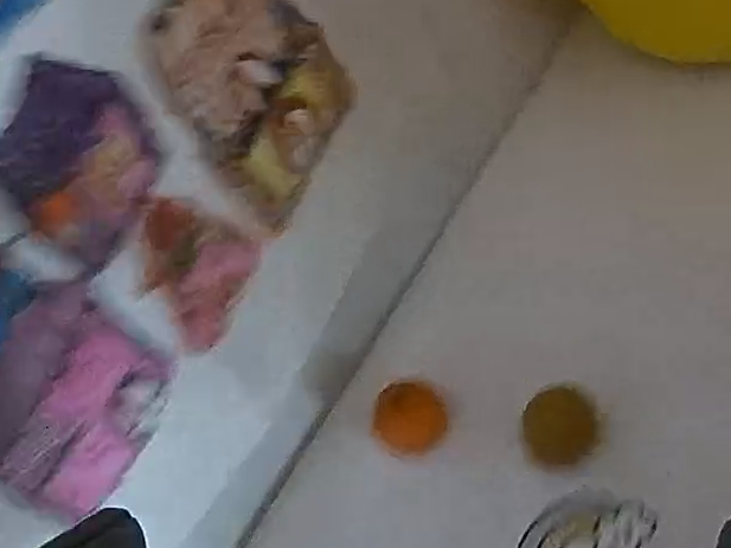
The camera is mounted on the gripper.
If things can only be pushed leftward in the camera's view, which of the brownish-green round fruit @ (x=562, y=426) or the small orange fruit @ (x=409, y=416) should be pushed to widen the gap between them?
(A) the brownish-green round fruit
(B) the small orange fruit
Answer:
B
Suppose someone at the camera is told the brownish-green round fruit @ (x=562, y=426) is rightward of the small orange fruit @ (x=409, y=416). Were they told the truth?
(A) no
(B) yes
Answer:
B
